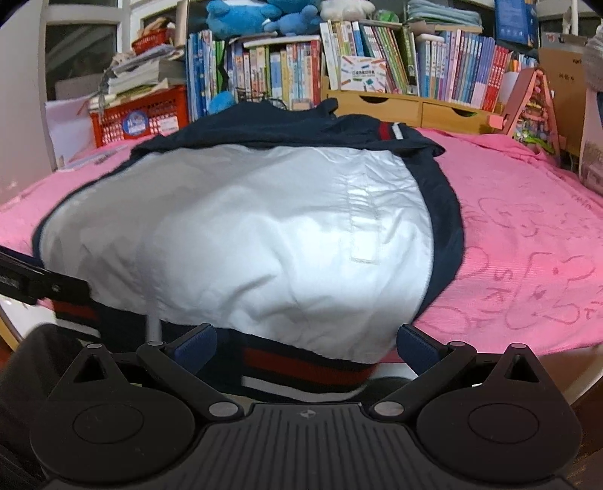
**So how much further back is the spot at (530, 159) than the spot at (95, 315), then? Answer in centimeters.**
about 24.3 centimeters

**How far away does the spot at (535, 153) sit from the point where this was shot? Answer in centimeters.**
about 44.8 centimeters

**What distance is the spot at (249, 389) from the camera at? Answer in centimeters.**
about 18.8 centimeters

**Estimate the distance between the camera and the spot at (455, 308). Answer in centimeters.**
about 16.5 centimeters

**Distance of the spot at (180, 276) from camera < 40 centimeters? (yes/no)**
yes

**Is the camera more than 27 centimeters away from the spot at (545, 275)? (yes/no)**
no

